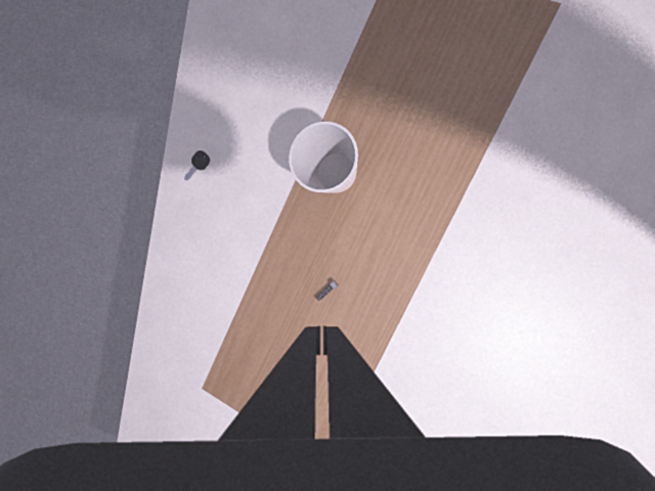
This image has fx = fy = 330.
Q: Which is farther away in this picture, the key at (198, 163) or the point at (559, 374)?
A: the key at (198, 163)
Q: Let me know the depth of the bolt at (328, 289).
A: 0.455 metres
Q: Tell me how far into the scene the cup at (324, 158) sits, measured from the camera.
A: 0.461 metres
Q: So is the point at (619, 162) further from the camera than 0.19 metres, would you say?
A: yes
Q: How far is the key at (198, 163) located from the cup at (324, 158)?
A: 0.202 metres
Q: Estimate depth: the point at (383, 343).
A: 0.449 metres
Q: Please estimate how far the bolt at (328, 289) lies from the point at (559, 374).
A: 0.307 metres
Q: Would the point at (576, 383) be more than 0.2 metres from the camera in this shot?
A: yes
